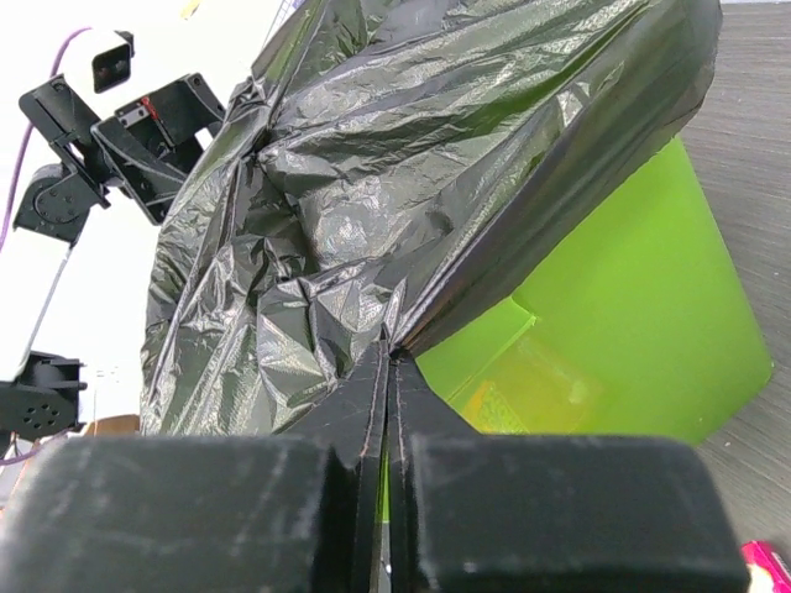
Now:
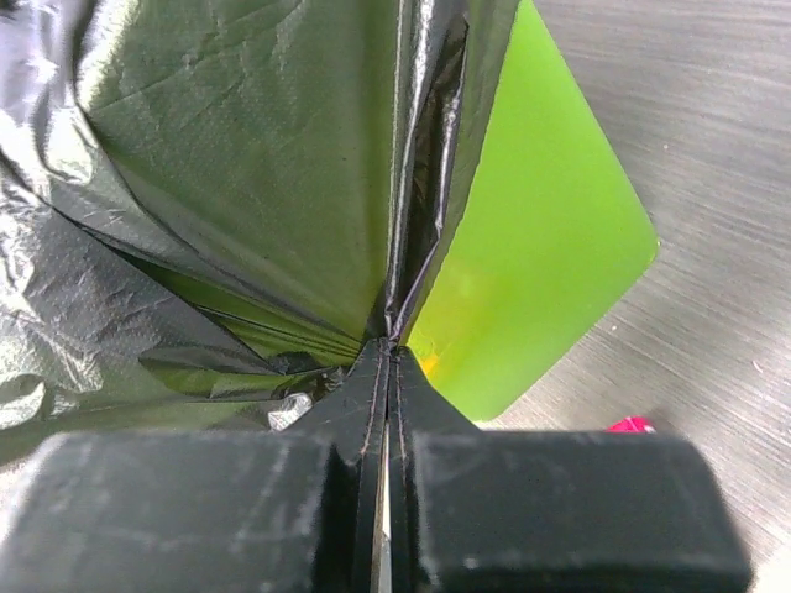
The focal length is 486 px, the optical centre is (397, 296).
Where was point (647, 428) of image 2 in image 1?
[773, 554]
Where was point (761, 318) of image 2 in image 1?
out of view
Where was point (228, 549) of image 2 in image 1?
on the gripper
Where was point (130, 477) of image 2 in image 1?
on the gripper
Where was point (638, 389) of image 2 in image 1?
[757, 510]
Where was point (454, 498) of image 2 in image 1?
on the gripper
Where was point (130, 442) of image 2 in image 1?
on the gripper
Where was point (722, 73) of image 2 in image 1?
out of view
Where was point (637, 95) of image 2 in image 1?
[744, 223]
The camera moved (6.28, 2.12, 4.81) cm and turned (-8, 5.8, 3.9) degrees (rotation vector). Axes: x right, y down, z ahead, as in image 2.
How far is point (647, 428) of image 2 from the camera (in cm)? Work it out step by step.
Same point in image 1: (773, 554)
Lens distortion: small
With the camera's turn undone = (773, 554) rotated by (8, -5.8, -3.9) degrees = (695, 438)
Parallax in x = 695 - 647 = 48 px
Pixels from centre = 695 - 397 = 298 px
Depth = (focal length × move right - pixels from centre × move ahead) / parallax = (486 × 6.28 - 298 × 4.81) / 48 = (3052.08 - 1433.38) / 48 = 1618.7 / 48 = 33.7 cm
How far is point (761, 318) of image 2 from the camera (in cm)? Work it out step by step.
Same point in image 1: out of view, so can't triangulate
Depth by eye ≈ 32.3 cm
